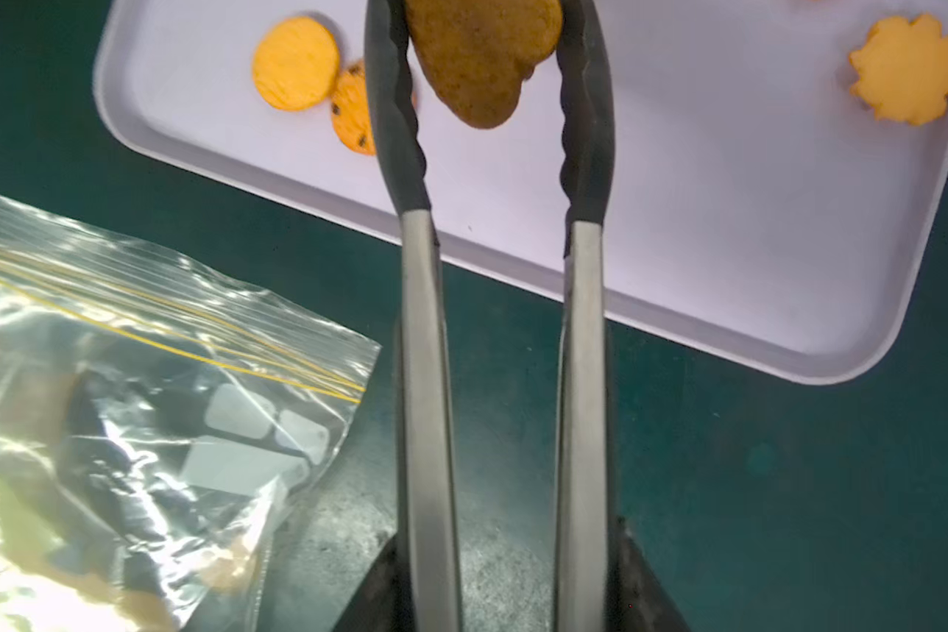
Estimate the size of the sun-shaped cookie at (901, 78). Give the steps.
True size ~ 4.1 cm
Opposite edges: (874, 111), (941, 30)
Size in pixels = sqrt((941 - 874)**2 + (111 - 30)**2) = 105 px
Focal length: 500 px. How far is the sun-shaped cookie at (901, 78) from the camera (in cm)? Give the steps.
Depth = focal length * true size / size in pixels = 500 * 4.1 / 105 = 19.5 cm
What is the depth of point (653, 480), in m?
0.220
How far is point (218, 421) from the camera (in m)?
0.232
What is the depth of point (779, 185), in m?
0.216
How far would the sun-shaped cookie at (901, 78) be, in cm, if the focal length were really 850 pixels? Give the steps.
Depth = focal length * true size / size in pixels = 850 * 4.1 / 105 = 33.2 cm
